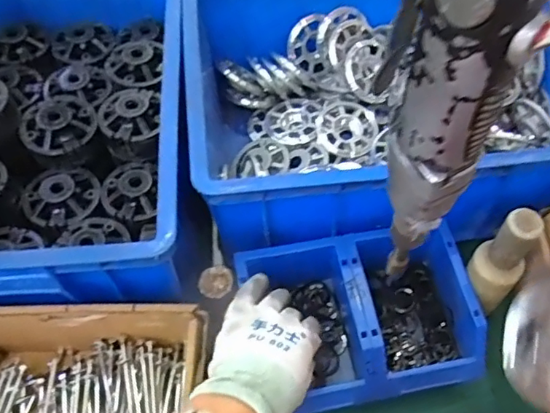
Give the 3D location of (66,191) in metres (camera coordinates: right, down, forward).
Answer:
(-0.201, -0.012, 0.560)

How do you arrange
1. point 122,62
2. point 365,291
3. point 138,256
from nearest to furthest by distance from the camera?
point 138,256
point 365,291
point 122,62

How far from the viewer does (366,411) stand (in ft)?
1.633

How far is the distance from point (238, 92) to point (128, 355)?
34.8cm

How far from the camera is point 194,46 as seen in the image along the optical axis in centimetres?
56.3

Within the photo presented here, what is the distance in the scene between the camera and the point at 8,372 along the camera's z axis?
484 mm

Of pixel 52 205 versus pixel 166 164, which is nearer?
pixel 166 164

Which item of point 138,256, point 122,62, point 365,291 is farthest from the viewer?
point 122,62

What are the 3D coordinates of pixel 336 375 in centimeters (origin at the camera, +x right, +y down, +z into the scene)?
(6.2, 16.8, 51.3)

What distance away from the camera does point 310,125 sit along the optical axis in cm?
64.4

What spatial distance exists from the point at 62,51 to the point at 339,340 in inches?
18.33

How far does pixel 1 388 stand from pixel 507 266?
45.2cm

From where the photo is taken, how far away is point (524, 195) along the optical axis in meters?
0.530

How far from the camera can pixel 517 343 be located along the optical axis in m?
0.330

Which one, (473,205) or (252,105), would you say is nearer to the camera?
(473,205)

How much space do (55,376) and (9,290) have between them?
0.281 ft

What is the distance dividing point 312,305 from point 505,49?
1.320 ft

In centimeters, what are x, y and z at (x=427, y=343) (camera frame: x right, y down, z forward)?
(15.4, 13.8, 51.4)

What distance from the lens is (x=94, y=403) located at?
18.35 inches

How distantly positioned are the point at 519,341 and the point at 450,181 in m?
0.162

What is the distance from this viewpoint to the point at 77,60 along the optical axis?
681 mm

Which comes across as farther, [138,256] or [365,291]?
[365,291]

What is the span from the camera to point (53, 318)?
46.9 cm
